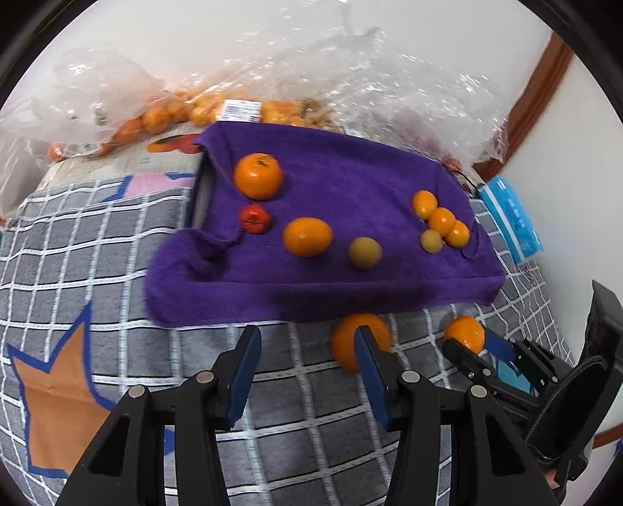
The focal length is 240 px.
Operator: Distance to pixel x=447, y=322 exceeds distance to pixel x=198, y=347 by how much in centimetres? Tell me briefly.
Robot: Pixel x=447, y=322 is farther by 6.3 centimetres.
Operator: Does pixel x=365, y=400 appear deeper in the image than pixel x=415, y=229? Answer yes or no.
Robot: No.
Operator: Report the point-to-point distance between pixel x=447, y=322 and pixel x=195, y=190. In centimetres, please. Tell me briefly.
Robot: About 25.7 centimetres.
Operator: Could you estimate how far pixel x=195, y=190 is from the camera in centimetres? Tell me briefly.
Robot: Approximately 17.0 centimetres.
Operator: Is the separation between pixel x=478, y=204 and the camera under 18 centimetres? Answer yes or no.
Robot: No.
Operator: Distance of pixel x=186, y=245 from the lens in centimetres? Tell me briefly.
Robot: Depth: 13.3 centimetres.
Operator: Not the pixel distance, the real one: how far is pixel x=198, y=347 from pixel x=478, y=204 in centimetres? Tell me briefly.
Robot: 44.2 centimetres or so.
